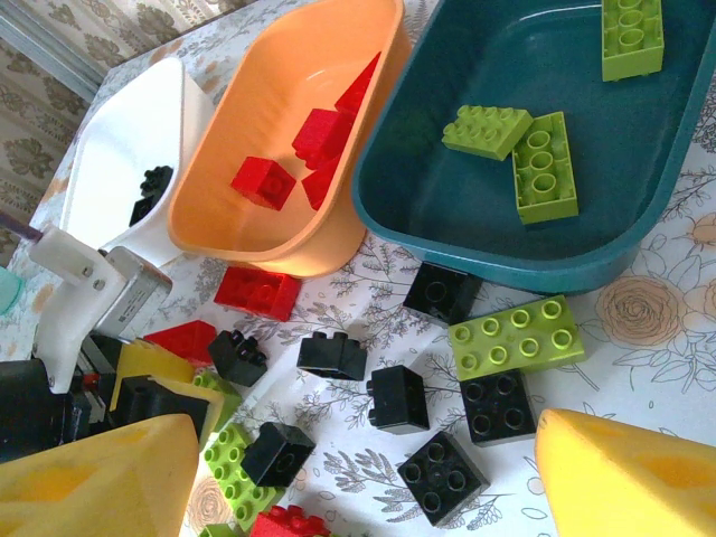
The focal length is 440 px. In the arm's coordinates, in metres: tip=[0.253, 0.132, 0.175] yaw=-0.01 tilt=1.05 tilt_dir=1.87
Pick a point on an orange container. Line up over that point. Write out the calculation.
Orange container: pixel (307, 58)
Spot straight below the gripper: (518, 481)
Error right in the image: about -0.120 m
Error up in the image: about 0.372 m
Image right, in the arm's axes = (cos(yaw), sin(yaw)) = (cos(-0.01), sin(-0.01)) = (1.000, -0.010)
Image up, in the arm's axes = (-sin(yaw), cos(yaw)) = (0.010, 1.000)
Move = error right * image right + error up * image up = -0.120 * (1.000, -0.010) + 0.372 * (0.010, 1.000) = (-0.116, 0.373) m
New position = tip + move = (0.253, 0.132) + (-0.116, 0.373) = (0.137, 0.505) m
Distance to move = sqrt((-0.116)^2 + 0.373^2) = 0.391 m
Already lined up (within 0.02 m)? 0.391 >= 0.02, so no
